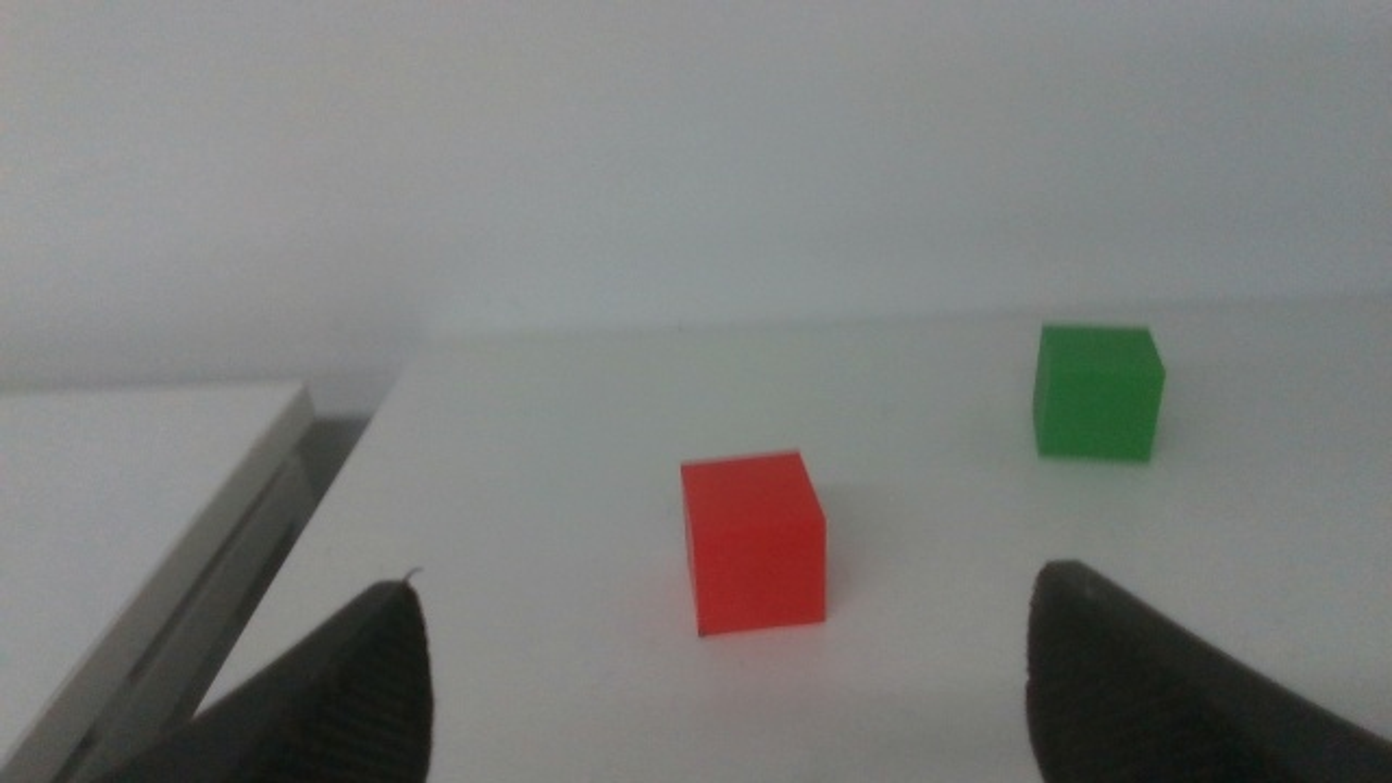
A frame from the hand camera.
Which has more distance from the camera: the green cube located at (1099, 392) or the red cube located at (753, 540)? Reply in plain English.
the green cube

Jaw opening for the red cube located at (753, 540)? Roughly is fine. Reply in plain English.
Close to 53mm.

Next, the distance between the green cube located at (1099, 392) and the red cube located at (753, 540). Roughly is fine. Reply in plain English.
Straight line: 199mm.

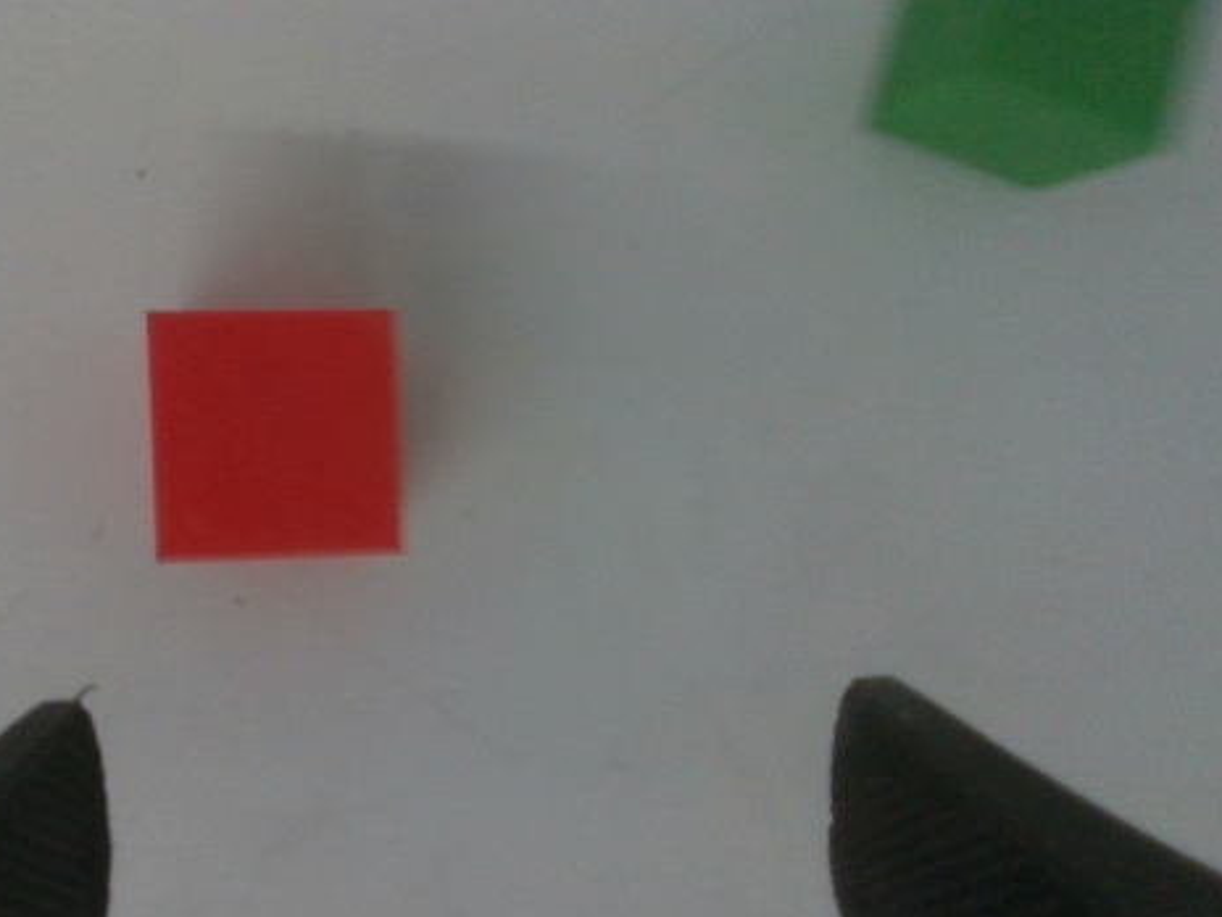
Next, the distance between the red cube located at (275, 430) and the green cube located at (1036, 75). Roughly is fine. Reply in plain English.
Straight line: 182mm.

